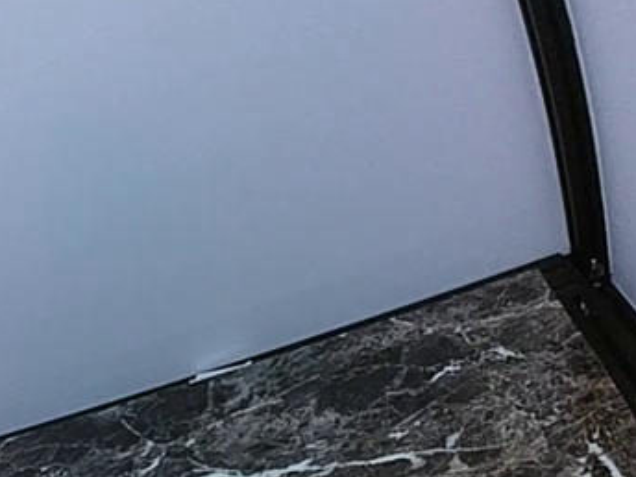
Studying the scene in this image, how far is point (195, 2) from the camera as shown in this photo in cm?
47.1

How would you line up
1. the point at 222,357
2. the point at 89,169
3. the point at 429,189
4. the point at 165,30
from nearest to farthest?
the point at 165,30 → the point at 89,169 → the point at 429,189 → the point at 222,357

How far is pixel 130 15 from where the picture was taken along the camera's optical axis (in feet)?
1.544

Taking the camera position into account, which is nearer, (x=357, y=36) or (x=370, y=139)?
(x=357, y=36)

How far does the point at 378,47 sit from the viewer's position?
49.9cm

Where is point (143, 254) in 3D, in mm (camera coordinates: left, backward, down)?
(157, -558, 13)

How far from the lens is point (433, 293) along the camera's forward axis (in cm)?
59.8

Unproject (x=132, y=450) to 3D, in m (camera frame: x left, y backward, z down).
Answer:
(0.162, -0.518, 0.186)

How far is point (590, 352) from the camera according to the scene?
44.4cm

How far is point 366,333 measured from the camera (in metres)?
0.558

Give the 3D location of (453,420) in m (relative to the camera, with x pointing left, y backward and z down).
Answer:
(-0.100, -0.435, 0.127)

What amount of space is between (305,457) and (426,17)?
0.355 metres

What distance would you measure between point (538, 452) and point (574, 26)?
0.328m

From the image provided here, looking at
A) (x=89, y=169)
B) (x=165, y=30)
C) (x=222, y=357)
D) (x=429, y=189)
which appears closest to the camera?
(x=165, y=30)

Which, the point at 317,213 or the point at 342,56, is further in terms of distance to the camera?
the point at 317,213

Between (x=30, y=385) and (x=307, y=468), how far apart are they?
1.132 feet

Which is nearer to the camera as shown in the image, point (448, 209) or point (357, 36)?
point (357, 36)

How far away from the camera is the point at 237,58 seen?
19.45 inches

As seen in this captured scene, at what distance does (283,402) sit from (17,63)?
36.2 cm

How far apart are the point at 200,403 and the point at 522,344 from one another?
0.284m

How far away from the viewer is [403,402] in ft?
1.538

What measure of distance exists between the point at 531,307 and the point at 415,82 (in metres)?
0.207

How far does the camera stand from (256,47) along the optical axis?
0.492m
